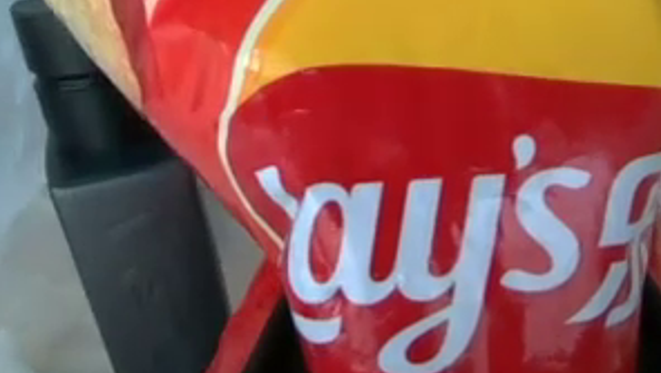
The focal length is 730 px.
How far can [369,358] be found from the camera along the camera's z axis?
0.230 ft

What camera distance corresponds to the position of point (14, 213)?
211 millimetres

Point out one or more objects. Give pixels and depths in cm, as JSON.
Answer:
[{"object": "dark bottle", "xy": [132, 253], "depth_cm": 19.5}, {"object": "chips bag", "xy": [465, 253], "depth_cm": 6.6}]

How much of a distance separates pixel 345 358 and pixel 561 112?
3.1 centimetres

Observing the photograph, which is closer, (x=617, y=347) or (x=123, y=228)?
(x=617, y=347)

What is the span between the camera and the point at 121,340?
0.205 metres

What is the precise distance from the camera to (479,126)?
2.51 inches

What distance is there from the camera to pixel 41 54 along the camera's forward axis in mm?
186

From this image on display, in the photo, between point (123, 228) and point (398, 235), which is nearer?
point (398, 235)

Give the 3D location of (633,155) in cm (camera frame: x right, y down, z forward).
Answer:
(2.7, -0.3, 6.4)

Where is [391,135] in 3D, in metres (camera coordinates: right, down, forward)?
(0.006, -0.004, 0.065)

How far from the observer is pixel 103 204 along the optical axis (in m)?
0.189

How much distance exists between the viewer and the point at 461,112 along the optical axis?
0.064 m

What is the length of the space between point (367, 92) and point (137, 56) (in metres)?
0.027

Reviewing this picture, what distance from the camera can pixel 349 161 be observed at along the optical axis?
67mm

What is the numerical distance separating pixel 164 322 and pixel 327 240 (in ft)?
0.479
